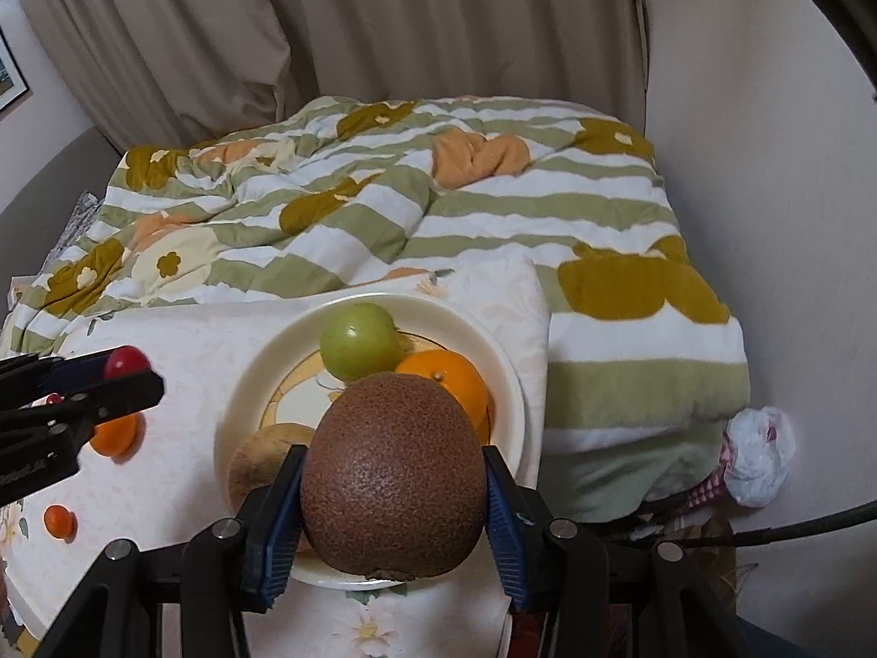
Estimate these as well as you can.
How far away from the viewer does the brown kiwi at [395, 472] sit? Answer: around 8.9 cm
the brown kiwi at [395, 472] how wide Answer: around 4.8 cm
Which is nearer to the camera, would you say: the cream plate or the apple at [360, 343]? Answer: the apple
